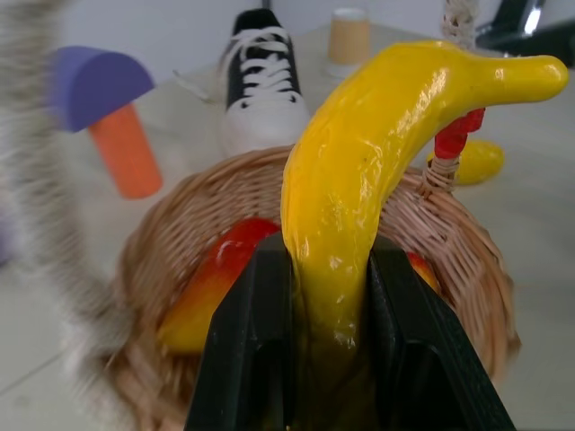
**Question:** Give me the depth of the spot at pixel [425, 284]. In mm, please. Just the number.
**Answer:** 69

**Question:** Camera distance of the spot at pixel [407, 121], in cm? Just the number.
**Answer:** 8.1

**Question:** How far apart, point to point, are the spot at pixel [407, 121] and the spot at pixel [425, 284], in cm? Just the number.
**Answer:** 3.7

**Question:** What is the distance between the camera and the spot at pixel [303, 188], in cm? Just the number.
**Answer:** 7.8

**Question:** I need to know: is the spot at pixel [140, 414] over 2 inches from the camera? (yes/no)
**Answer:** Yes

